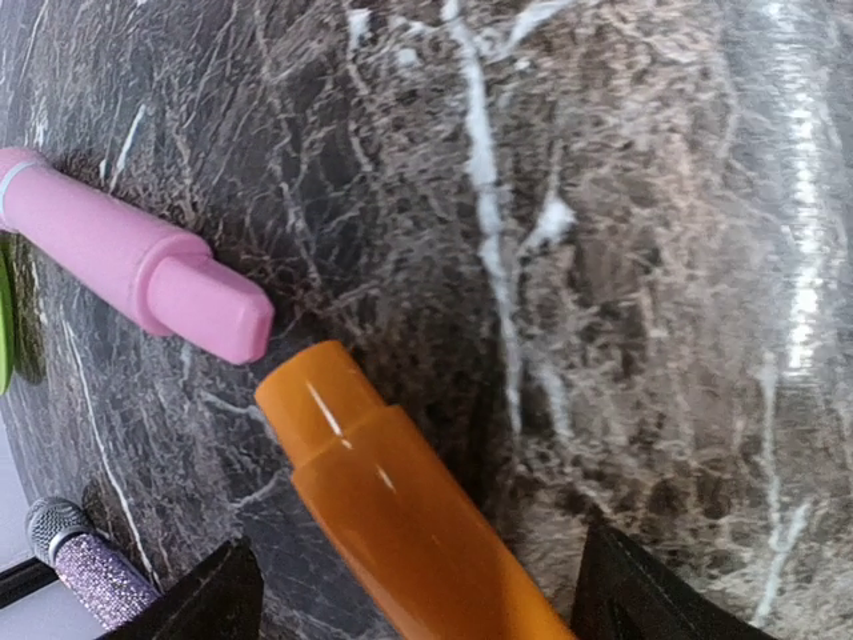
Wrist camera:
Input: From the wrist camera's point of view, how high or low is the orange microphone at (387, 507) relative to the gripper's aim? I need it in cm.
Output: up 2.0 centimeters
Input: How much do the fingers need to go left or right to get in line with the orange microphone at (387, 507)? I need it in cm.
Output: left 0.8 centimeters
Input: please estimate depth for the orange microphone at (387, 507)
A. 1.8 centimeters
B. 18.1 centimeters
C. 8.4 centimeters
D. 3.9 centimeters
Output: C. 8.4 centimeters
